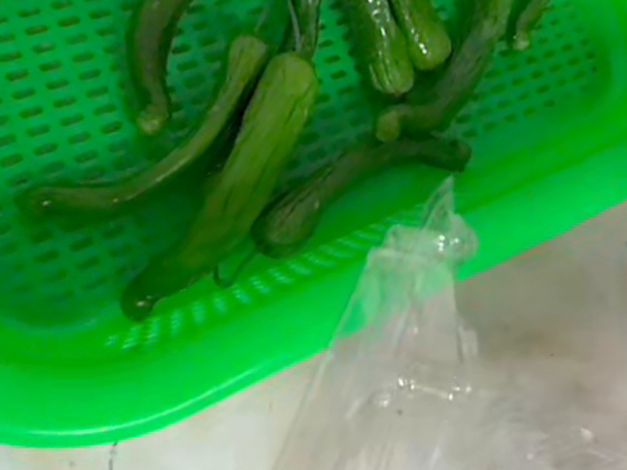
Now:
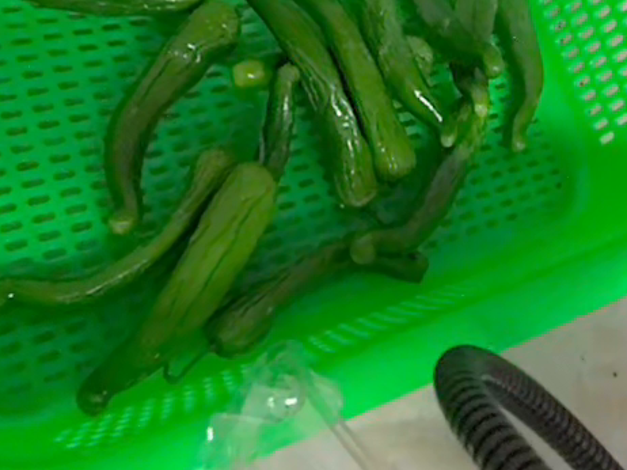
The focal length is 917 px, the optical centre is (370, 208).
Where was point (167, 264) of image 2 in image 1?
[212, 159]
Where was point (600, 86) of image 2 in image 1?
out of view
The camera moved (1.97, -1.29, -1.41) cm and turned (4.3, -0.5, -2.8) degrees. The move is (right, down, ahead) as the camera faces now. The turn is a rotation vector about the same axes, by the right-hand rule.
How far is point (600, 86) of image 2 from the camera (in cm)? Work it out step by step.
In image 1: out of view, so can't triangulate
Depth by eye ≈ 44.8 cm
